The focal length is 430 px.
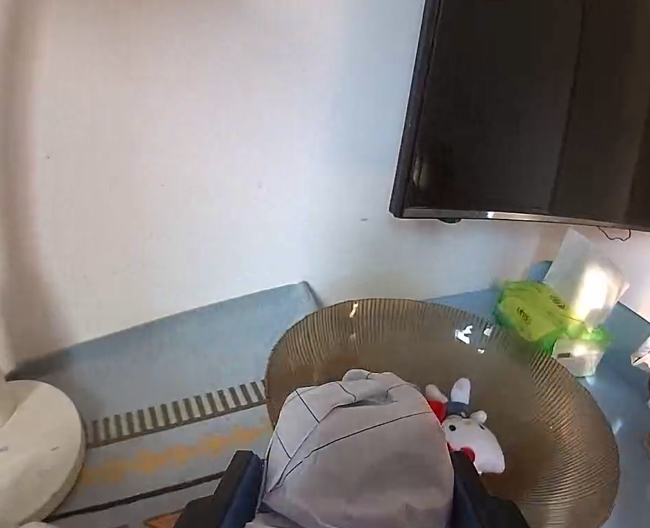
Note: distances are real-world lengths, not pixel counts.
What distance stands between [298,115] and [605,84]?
0.356 m

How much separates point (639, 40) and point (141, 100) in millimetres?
574

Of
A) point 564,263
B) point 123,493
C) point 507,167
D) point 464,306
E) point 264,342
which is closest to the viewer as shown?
point 123,493

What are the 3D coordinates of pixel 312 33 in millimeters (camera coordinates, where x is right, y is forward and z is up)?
(-13, 341, 208)

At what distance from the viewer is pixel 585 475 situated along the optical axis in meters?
0.242

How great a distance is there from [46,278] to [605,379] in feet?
2.048

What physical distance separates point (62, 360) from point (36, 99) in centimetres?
23.5

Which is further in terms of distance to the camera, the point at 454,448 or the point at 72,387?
the point at 72,387

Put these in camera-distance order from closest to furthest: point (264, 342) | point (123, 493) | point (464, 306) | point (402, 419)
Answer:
1. point (402, 419)
2. point (123, 493)
3. point (264, 342)
4. point (464, 306)

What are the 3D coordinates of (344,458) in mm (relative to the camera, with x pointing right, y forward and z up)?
(5, 99, -48)

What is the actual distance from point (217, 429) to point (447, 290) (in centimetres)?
37.3

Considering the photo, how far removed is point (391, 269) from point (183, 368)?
0.864 ft

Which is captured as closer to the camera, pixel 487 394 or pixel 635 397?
pixel 487 394

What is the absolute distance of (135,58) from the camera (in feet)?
0.938

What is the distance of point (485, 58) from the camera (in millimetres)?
311

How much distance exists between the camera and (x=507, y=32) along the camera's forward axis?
1.011 feet

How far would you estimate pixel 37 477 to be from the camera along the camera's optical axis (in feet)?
0.741

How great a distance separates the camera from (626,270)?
2.693ft

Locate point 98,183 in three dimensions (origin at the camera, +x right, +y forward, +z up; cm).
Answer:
(-18.5, 31.4, 7.4)

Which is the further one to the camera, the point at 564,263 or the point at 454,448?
the point at 564,263

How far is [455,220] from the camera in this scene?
0.372 meters

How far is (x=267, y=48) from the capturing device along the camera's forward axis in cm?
33.1

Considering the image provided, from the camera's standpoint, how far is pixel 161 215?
35.3 centimetres
